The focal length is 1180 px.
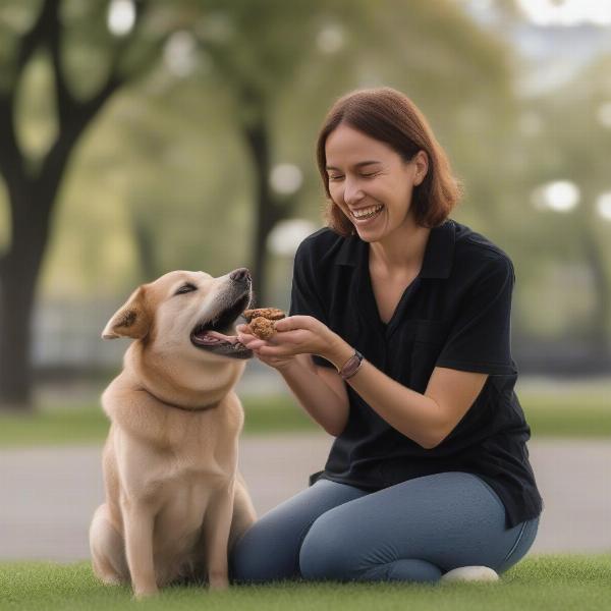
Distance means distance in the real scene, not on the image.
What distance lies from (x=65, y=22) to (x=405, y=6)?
522 centimetres

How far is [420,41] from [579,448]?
339 inches

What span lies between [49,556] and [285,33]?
12.2 meters

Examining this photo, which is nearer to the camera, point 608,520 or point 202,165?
point 608,520

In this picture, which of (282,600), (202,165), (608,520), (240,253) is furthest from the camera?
(240,253)

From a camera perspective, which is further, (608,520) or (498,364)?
(608,520)

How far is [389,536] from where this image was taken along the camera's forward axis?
4.20 metres

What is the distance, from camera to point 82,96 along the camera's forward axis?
17.3 meters

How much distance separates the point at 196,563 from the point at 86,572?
680mm

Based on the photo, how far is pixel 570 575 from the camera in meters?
4.72

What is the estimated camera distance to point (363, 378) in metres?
3.97

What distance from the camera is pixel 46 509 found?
25.6 ft

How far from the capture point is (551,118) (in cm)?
2758

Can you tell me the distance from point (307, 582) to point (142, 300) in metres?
1.21

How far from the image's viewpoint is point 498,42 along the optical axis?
18.7 m

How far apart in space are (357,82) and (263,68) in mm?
2036

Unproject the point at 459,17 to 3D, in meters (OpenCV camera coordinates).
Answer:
(2.42, -4.51, 18.45)

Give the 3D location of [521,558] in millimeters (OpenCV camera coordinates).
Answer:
(890, 1041, 4840)

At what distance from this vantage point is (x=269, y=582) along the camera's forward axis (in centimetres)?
446

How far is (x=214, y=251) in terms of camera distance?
2947 centimetres

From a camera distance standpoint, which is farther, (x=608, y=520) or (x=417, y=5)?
(x=417, y=5)

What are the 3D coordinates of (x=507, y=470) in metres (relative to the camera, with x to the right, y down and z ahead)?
(0.74, 0.60, 4.30)

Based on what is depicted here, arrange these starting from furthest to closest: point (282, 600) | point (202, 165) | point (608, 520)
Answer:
1. point (202, 165)
2. point (608, 520)
3. point (282, 600)
